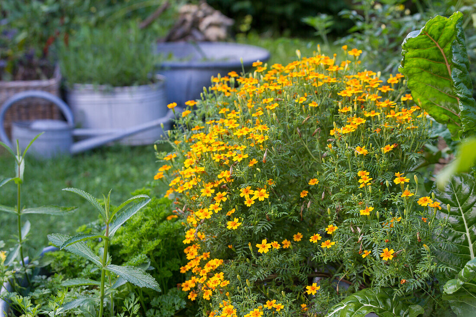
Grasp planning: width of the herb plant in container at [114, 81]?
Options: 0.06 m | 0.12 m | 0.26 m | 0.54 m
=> 0.54 m
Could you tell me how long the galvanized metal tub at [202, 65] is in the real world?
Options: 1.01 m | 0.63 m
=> 0.63 m
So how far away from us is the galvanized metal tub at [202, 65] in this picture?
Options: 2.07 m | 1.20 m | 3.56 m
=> 3.56 m
